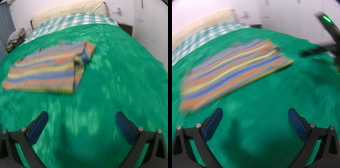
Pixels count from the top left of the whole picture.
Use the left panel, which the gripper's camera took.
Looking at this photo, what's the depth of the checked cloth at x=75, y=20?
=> Approx. 893 millimetres.
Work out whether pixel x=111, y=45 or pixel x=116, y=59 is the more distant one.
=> Pixel x=111, y=45.
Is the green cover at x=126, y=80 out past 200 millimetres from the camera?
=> No.
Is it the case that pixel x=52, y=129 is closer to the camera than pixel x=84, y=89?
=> Yes.
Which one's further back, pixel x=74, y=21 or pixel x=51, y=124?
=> Pixel x=74, y=21.
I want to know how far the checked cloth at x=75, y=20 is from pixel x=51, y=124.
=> Approx. 1269 millimetres.
